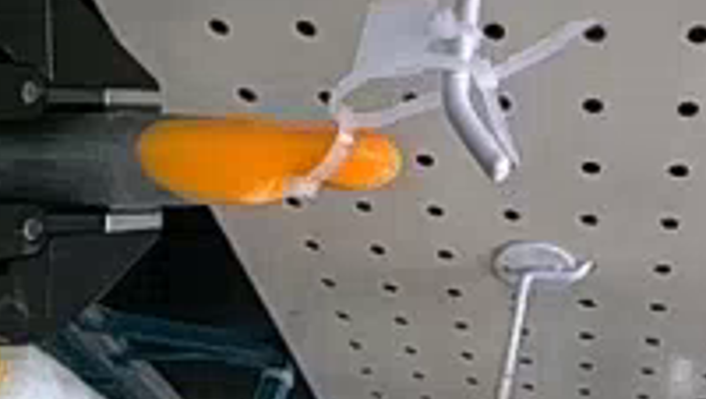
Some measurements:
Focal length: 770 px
- pixel (273, 224) depth from viewpoint (mm): 326
- deeper object, pixel (393, 234) vs pixel (619, 90): pixel (393, 234)
- pixel (658, 383) z-depth (mm): 359
- pixel (520, 210) depth estimate (mm): 279
- measured depth of pixel (644, 100) (mm): 224
- pixel (503, 100) observed depth (mm): 239
- distance pixel (619, 90) to pixel (273, 224) (mm): 159
